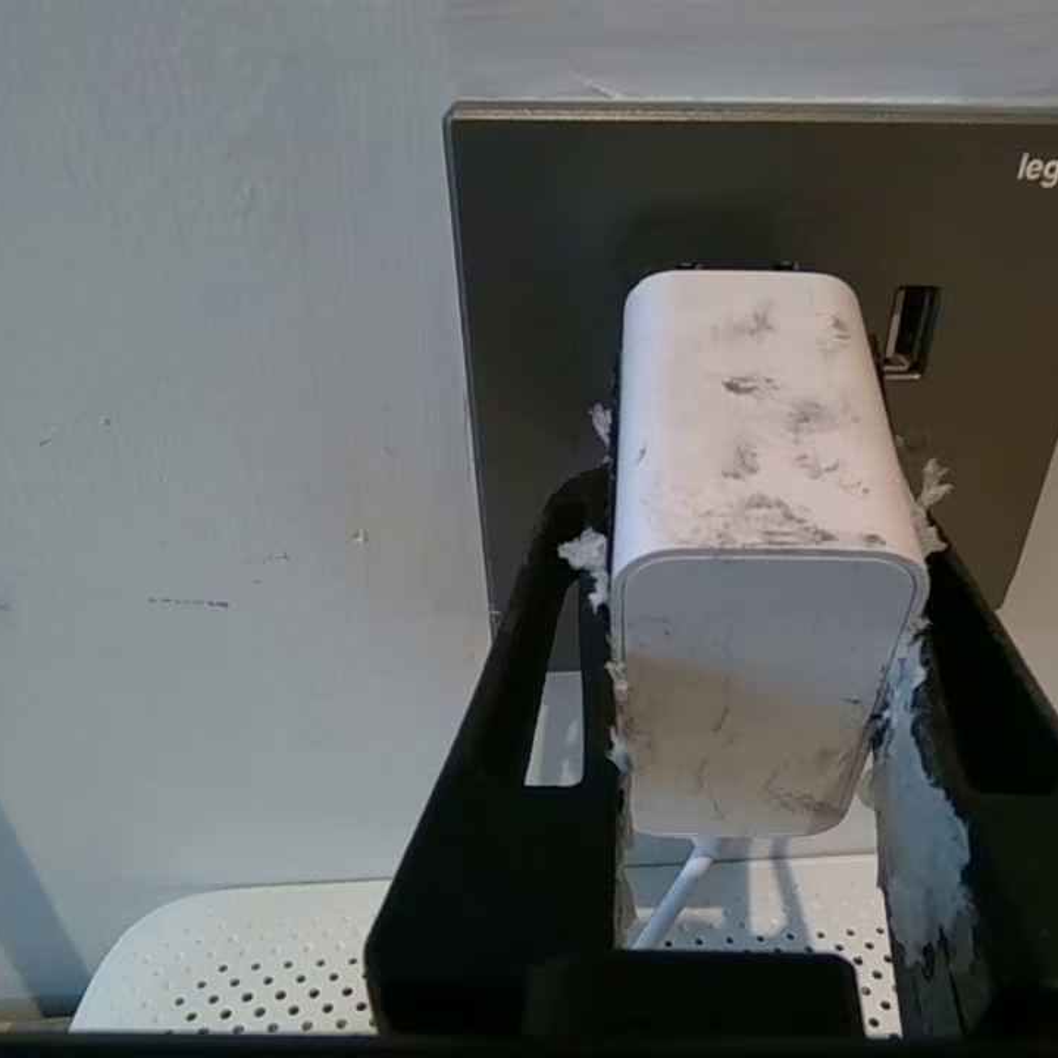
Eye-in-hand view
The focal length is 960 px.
Question: Which way should the camera pan to bring the dark grey wall socket to the centre of the view, right or left?
Answer: right

Question: Which side of the photo is the dark grey wall socket not on, right or left?
Answer: left

